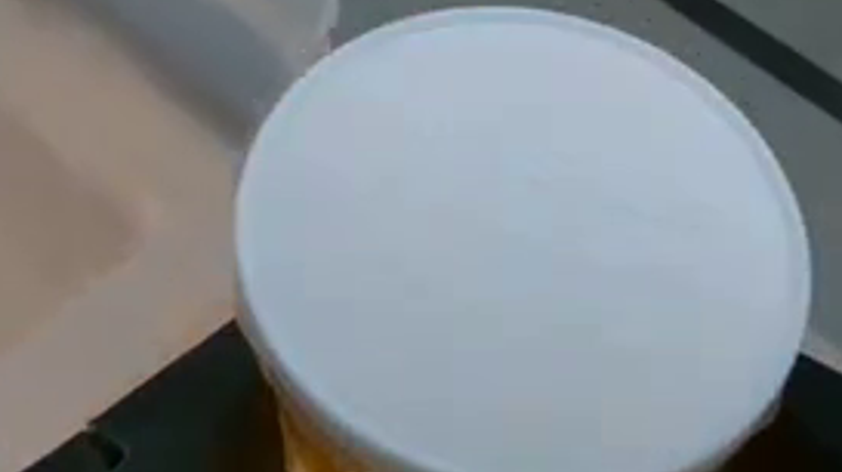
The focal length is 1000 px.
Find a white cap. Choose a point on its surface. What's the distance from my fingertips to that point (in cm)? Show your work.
Where the fingertips would meet: pixel (495, 341), depth ≈ 10.9 cm
White cap: pixel (519, 251), depth ≈ 7.7 cm
Forward = object depth − fingertip depth = 7.7 − 10.9 = -3.2 cm
Right of the fingertips ≈ -0.1 cm
Down from the fingertips ≈ -1.2 cm
Total distance = √(forward² + right² + down²) = √((-3.2)² + (-0.1)² + (-1.2)²) = 3.4 cm
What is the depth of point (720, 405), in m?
0.072
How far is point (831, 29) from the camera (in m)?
1.539
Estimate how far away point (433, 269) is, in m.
0.076
